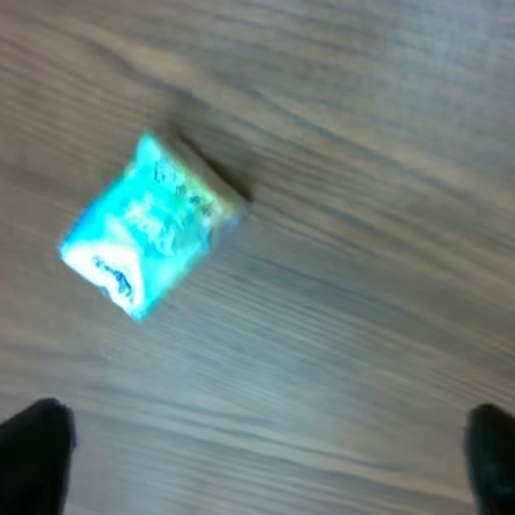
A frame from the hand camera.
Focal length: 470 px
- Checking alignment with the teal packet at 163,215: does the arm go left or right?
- Left.
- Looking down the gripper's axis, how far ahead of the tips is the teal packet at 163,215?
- 10.9 cm.
